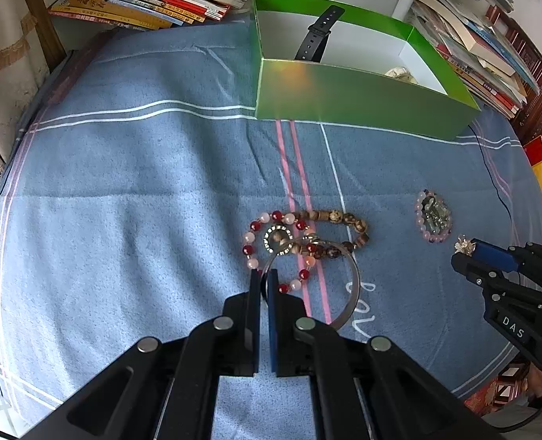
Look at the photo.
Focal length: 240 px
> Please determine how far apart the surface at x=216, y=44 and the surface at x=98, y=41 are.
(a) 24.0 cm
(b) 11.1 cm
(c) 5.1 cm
(a) 24.0 cm
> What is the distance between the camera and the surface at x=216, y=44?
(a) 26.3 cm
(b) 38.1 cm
(a) 26.3 cm
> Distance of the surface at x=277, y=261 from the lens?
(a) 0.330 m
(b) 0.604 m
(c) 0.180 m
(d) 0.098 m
(c) 0.180 m
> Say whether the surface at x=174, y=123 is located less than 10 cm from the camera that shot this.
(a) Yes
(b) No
(b) No
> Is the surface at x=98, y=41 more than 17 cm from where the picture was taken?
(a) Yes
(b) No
(a) Yes
